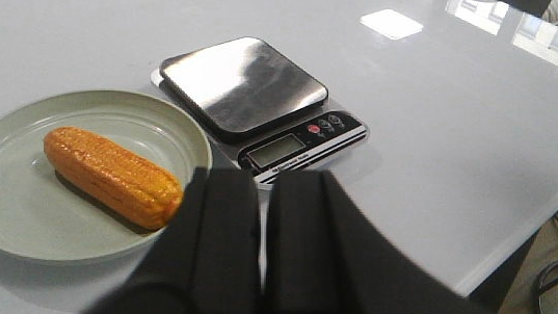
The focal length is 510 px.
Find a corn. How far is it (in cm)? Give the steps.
Location: (124, 181)
Edges: (94, 198), (126, 149)
Apparent span = √((126 - 94)² + (198 - 149)²) = 59 px
Actual span ≈ 4.4 cm
Distance = focal length · actual span / apparent span = 510 · 4.4 / 59 = 38.0 cm
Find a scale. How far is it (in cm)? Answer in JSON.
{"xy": [269, 116], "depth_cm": 48.0}
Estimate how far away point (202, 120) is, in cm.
47.7
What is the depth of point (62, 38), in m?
0.630
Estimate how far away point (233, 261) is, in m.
0.080
